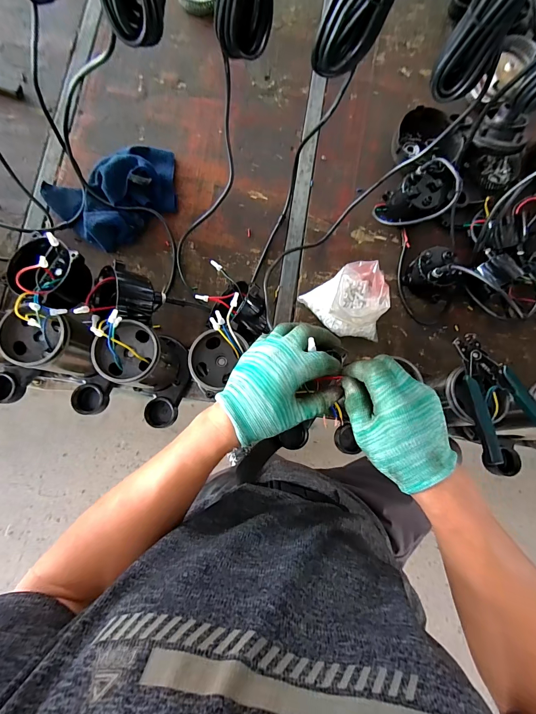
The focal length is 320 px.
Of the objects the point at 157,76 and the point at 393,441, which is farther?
the point at 157,76

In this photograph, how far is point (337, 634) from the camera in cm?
22.9

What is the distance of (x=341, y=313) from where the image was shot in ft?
1.862

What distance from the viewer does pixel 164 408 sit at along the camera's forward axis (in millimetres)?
610

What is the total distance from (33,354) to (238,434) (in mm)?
348

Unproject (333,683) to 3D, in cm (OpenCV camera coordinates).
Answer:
(4.0, 19.8, 19.4)

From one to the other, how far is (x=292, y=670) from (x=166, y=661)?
7.7cm

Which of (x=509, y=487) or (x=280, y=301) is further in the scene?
(x=509, y=487)

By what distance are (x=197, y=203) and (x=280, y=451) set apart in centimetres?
104.9

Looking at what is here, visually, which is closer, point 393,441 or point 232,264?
point 393,441

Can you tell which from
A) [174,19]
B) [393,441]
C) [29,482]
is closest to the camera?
[393,441]

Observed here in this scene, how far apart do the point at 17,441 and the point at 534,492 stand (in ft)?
7.213

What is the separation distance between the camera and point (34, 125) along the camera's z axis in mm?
680

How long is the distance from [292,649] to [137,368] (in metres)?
0.369

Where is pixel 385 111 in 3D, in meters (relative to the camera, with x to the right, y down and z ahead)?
(0.270, -0.562, 0.732)

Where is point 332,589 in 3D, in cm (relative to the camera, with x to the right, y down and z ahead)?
(5.5, 20.0, 27.4)

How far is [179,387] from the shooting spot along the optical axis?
598mm

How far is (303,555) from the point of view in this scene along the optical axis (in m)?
0.287

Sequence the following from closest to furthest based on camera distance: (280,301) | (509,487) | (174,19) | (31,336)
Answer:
(31,336) < (280,301) < (174,19) < (509,487)

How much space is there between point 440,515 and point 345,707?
0.553 ft

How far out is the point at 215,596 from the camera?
236 millimetres

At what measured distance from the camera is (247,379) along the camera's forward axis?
13.49 inches

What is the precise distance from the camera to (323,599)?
26.2cm
